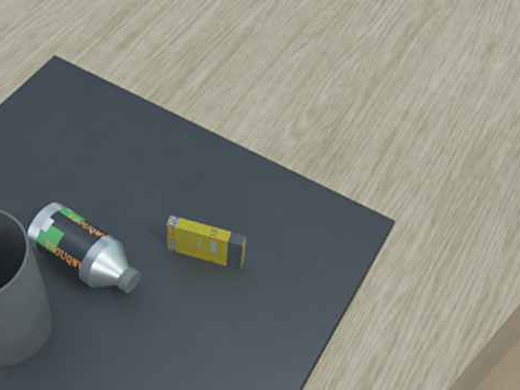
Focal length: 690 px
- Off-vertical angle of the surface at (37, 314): 2 deg
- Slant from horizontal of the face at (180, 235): 90 deg
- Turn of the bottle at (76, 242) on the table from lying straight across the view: 33 deg
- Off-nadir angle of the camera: 36 deg
